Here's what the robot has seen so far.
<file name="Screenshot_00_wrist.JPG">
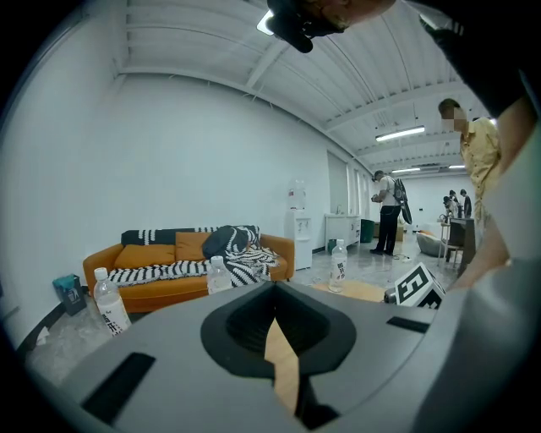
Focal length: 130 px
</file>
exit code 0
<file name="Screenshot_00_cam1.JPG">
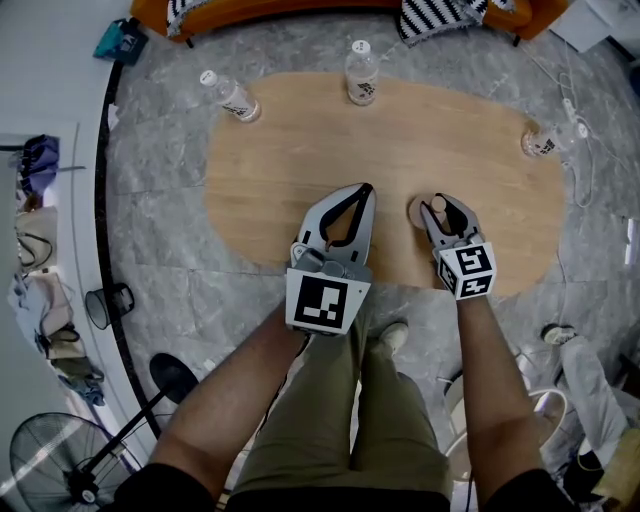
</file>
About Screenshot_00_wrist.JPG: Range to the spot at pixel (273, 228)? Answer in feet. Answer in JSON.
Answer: {"result_ft": 6.2}
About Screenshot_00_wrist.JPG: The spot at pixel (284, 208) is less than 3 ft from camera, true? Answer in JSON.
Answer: {"result": false}
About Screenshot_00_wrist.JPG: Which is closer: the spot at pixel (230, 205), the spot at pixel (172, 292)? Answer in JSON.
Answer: {"result": "spot at pixel (172, 292)"}
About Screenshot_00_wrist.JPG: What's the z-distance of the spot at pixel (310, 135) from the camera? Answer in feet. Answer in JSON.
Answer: {"result_ft": 8.1}
